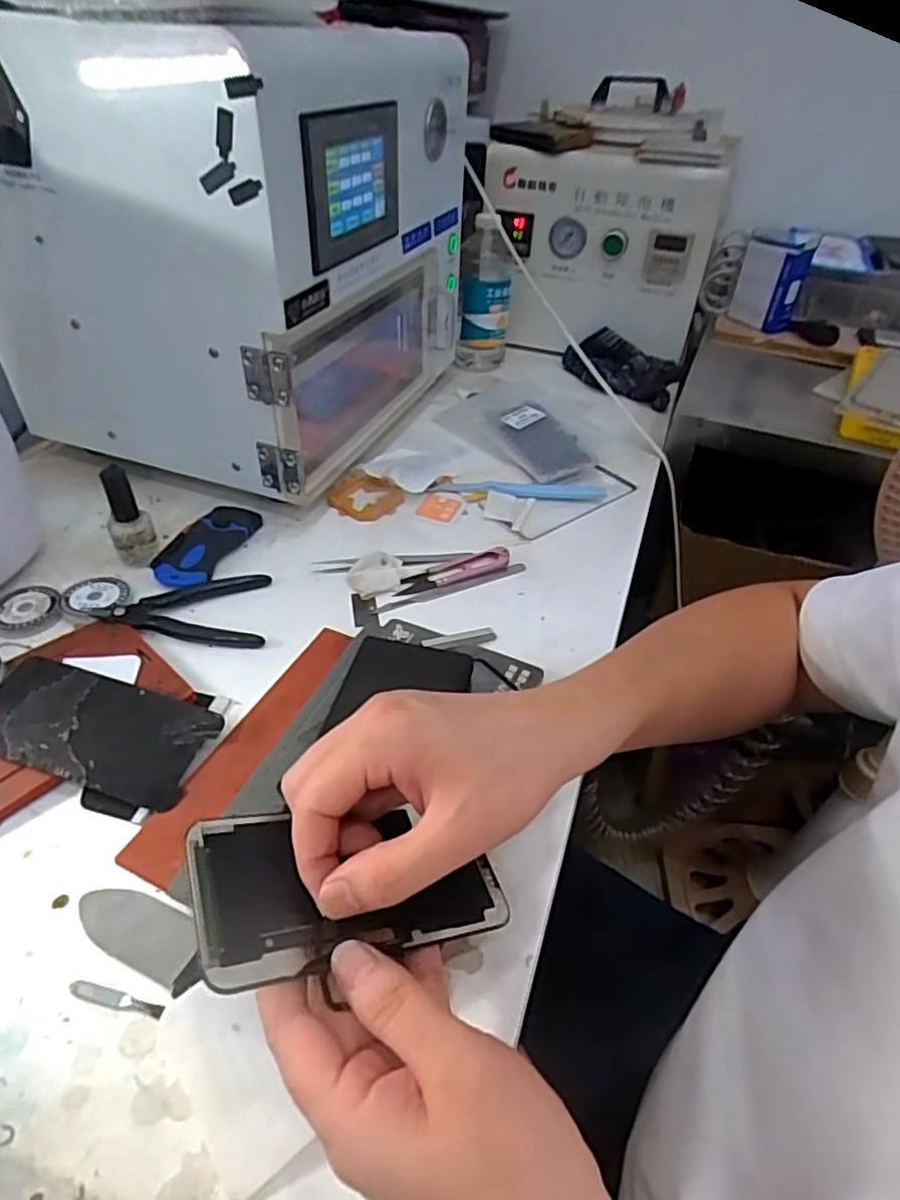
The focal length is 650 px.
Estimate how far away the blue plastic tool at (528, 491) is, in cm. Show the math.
Edges: (431, 487), (606, 494)
Actual span across the line of sight ≈ 16.7 cm
Span in the image = sqrt((606 - 431)^2 + (494 - 487)^2) = 175 px
Distance from the camera = focal length * actual span / span in the image = 650 * 16.7 / 175 = 62.0 cm
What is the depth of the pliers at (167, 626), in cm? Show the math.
Edges: (98, 616), (270, 578)
Actual span across the line of sight ≈ 12.9 cm
Span in the image = sqrt((270 - 98)^2 + (616 - 578)^2) = 176 px
Distance from the camera = focal length * actual span / span in the image = 650 * 12.9 / 176 = 47.6 cm
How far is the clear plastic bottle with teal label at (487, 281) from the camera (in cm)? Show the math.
Edges: (489, 213), (481, 371)
Actual span across the line of sight ≈ 19.8 cm
Span in the image = sqrt((489 - 481)^2 + (371 - 213)^2) = 158 px
Distance from the camera = focal length * actual span / span in the image = 650 * 19.8 / 158 = 81.5 cm
